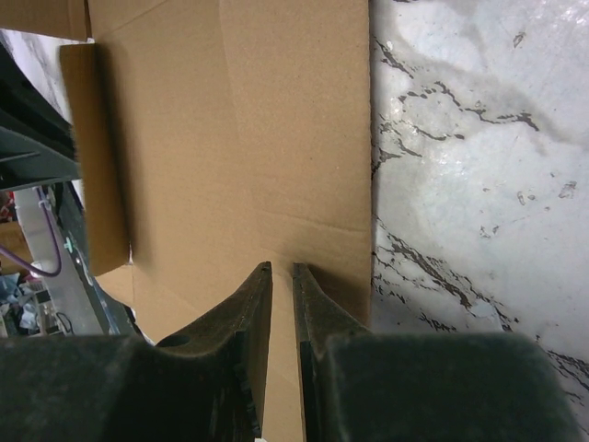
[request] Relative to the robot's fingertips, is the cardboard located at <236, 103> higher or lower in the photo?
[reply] The cardboard located at <236, 103> is higher in the photo.
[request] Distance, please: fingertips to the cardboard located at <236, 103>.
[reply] I estimate 75 mm.
